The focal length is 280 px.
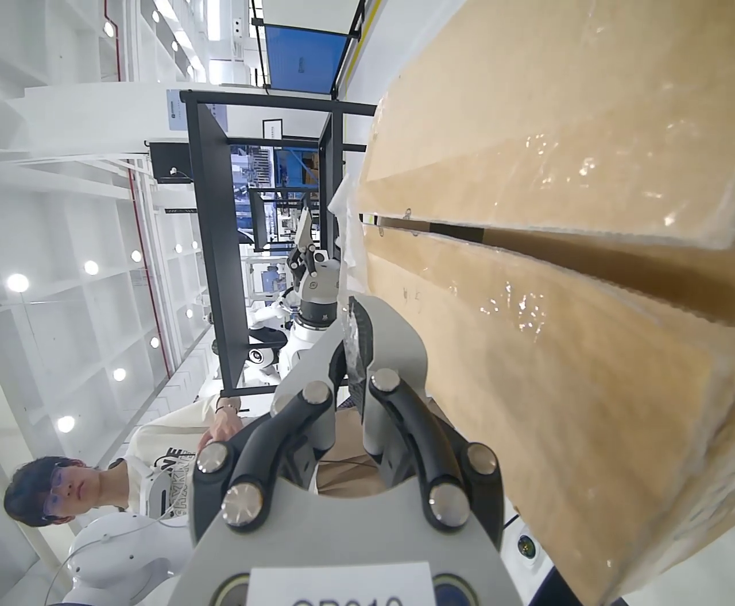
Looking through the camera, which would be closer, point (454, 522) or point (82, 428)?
point (454, 522)

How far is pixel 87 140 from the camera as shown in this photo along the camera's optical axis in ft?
8.771

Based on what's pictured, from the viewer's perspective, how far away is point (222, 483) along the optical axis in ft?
0.215

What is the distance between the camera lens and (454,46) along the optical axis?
0.143 m

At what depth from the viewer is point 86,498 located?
67.1cm

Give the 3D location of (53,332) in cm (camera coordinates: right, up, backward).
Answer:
(-342.7, -28.8, -295.9)

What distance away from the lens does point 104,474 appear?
715mm

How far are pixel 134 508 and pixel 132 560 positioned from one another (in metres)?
0.503

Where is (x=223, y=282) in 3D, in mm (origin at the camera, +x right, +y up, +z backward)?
(-355, 60, -729)

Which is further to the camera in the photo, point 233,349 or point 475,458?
point 233,349

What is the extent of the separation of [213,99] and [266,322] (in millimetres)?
1216

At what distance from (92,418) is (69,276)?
180.5 centimetres

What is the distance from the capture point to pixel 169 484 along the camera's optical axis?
2.427ft

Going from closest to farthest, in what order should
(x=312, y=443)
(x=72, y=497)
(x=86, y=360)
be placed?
(x=312, y=443) → (x=72, y=497) → (x=86, y=360)

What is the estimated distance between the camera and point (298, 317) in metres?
0.409

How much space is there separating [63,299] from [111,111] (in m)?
2.201

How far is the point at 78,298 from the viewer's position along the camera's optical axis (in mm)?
3338
